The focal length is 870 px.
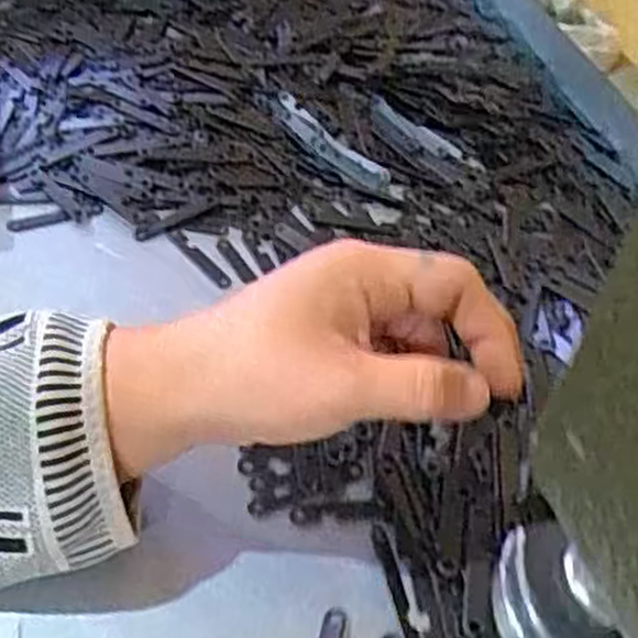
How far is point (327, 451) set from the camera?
0.380 m

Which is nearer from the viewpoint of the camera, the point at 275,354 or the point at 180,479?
the point at 275,354

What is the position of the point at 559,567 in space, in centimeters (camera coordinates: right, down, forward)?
(3.4, 3.5, 13.0)

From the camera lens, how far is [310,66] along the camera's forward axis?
562 millimetres

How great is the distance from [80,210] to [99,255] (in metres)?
0.033

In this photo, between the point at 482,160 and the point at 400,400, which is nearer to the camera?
the point at 400,400

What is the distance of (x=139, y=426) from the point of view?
302 mm

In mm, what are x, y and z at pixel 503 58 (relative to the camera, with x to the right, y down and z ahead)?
(119, -168, 563)

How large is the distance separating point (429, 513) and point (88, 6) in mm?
435

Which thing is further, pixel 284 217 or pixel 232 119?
pixel 232 119

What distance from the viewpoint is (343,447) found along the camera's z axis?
0.383 m

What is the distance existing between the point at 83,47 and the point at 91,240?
180mm

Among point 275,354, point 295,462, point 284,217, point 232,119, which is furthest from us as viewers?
point 232,119

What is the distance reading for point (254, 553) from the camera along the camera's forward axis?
1.153ft

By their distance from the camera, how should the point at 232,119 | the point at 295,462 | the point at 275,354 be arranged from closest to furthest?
the point at 275,354, the point at 295,462, the point at 232,119

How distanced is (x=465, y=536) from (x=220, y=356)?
12.9cm

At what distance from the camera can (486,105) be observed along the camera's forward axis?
0.533 metres

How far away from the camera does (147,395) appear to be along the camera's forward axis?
0.980ft

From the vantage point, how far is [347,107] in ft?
1.787

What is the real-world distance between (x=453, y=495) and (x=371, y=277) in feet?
0.359

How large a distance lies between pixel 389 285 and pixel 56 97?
31.8cm

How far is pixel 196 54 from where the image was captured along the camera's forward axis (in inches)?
22.20

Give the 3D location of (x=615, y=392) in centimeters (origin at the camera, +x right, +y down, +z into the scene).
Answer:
(2.9, 0.7, 8.9)
